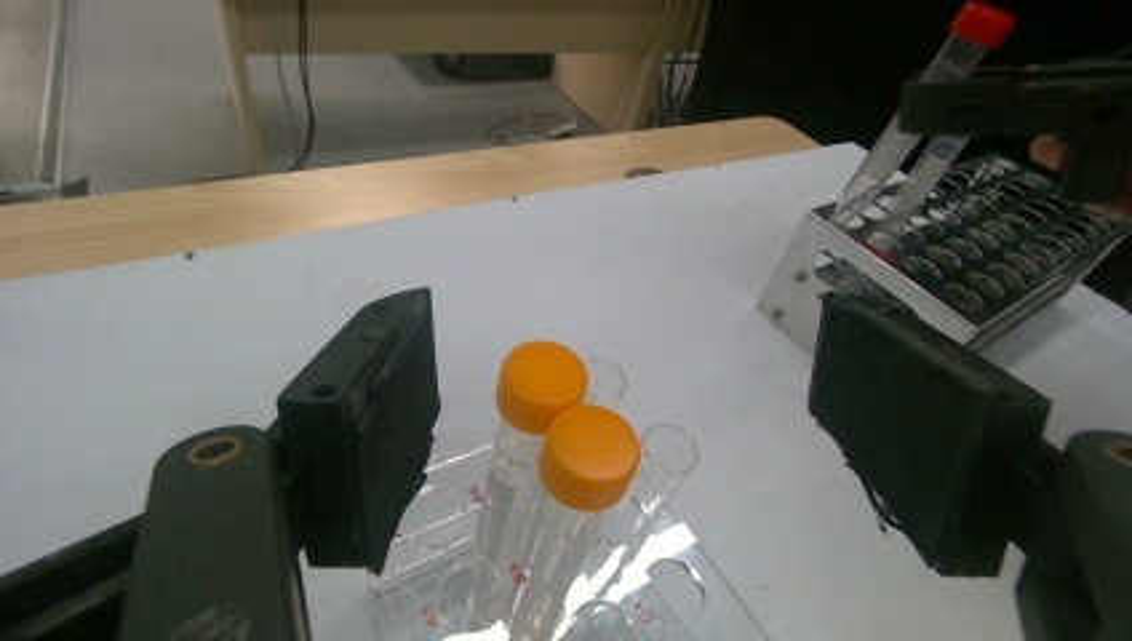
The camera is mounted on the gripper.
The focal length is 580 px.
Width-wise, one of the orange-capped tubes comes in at 20 mm.
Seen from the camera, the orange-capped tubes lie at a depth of 118 mm.
